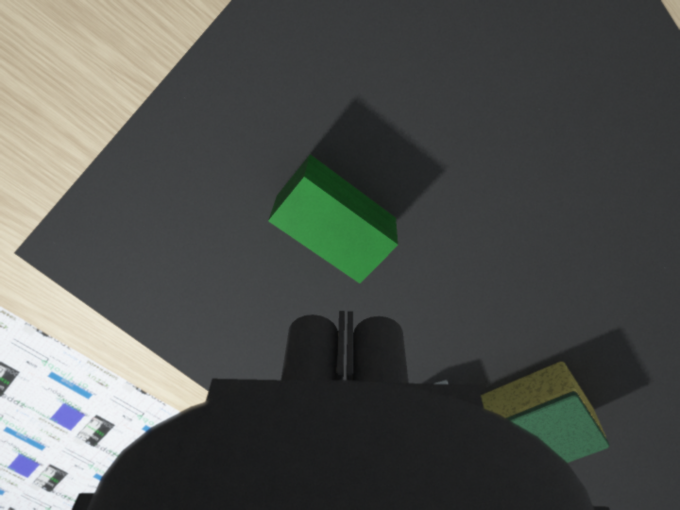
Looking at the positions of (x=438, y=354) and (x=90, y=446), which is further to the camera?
(x=90, y=446)

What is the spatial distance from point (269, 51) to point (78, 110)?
13.0 centimetres

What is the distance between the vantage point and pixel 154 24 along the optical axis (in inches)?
13.04

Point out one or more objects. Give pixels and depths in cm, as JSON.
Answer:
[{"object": "block", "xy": [334, 220], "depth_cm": 35.1}, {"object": "sponge", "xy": [551, 411], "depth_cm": 42.3}]

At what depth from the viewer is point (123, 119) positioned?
0.362 meters

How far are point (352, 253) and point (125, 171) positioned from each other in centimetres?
16.3

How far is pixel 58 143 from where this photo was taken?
0.372 metres

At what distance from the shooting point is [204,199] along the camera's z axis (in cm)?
38.9

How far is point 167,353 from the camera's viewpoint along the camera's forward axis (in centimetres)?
46.3

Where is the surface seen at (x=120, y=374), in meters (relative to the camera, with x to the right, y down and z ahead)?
(-0.185, 0.100, 0.478)

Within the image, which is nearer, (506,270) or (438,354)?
(506,270)

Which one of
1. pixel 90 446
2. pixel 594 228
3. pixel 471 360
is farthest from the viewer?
pixel 90 446

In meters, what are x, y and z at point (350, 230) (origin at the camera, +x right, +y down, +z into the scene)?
(0.007, -0.015, 0.354)

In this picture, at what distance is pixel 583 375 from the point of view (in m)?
0.454

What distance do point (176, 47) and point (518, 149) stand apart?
0.717 feet

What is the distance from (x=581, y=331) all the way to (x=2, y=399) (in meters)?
1.826

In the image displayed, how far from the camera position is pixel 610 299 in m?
0.415

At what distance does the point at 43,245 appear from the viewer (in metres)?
0.414
